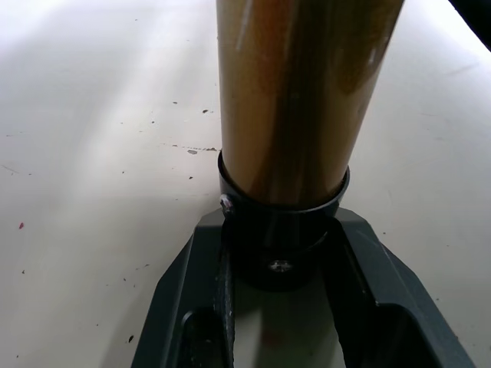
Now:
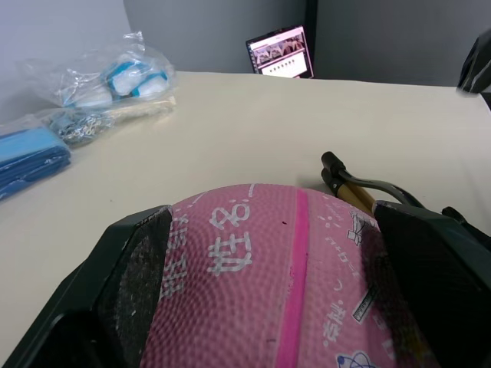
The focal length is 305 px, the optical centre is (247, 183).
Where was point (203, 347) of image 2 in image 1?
moved
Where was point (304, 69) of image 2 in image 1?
out of view
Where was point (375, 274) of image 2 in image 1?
on the gripper
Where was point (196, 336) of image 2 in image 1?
moved
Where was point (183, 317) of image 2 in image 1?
moved
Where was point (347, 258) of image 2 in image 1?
moved
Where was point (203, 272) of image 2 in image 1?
moved
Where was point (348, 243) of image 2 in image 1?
moved
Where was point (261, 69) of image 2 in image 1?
out of view
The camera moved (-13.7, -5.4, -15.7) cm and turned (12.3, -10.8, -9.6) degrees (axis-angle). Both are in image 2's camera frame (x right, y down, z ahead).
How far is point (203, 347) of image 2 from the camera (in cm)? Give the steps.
Match in image 1: it moved, so can't triangulate
Depth ≈ 6.9 cm
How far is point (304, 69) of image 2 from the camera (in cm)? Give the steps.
Match in image 1: out of view, so can't triangulate
Depth ≈ 113.5 cm
